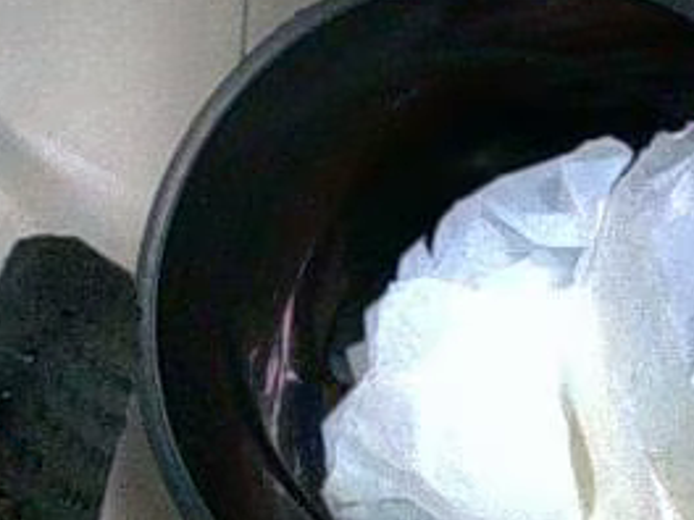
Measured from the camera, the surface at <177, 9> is 73.8 centimeters away.
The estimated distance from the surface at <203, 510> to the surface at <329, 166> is 17.6 centimeters.
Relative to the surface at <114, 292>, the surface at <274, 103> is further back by 33.3 centimeters.
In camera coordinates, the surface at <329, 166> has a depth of 49.9 centimeters.
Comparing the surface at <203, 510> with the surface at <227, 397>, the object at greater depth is the surface at <227, 397>.
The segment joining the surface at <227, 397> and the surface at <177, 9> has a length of 36.6 centimeters.
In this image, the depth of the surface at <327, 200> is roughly 51.7 centimeters.
